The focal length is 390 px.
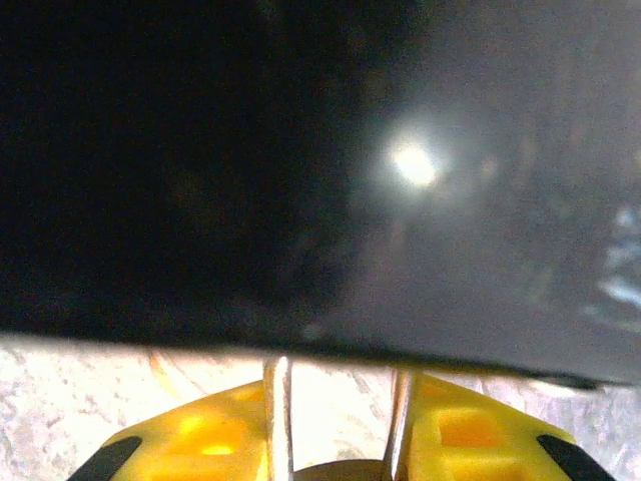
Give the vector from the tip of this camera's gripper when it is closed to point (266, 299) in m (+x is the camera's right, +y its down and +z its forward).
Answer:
(-0.017, -0.019, 0.016)

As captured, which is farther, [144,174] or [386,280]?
[386,280]

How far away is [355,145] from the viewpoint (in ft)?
0.363

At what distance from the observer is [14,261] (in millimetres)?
81

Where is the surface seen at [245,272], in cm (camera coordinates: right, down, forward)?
(-2.1, 0.8, 10.4)

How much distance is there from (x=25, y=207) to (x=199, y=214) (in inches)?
1.38

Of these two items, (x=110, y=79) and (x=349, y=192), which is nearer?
(x=110, y=79)

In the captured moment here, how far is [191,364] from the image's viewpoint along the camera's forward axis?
0.104 m

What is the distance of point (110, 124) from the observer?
8.4 cm

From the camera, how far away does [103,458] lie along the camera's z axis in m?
0.057

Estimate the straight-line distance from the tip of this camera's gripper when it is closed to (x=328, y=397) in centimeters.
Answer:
4.1

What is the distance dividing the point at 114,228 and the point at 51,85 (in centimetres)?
3.1

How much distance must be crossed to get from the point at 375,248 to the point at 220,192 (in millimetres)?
50

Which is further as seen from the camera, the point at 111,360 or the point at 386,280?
the point at 386,280

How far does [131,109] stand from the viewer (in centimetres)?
8.5

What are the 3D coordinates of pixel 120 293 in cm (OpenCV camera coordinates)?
(-4.8, 1.2, 9.2)

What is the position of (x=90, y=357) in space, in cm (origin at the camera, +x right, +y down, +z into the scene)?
(-5.5, 2.7, 9.1)

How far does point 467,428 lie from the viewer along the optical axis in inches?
2.79

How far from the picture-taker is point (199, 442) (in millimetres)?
66

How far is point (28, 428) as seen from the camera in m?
0.089

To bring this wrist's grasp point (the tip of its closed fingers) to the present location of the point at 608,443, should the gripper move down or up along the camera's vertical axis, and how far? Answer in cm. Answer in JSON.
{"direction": "down", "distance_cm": 10.1}

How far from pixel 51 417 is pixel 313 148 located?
0.091 meters

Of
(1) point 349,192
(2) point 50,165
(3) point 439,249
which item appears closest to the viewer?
(2) point 50,165

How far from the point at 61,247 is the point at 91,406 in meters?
0.040

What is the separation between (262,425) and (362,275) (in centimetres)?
6.5

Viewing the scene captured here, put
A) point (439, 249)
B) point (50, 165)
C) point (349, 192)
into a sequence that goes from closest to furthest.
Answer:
point (50, 165) < point (349, 192) < point (439, 249)

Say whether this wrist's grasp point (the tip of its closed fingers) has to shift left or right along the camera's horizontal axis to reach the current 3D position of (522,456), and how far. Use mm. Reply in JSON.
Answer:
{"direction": "right", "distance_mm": 27}
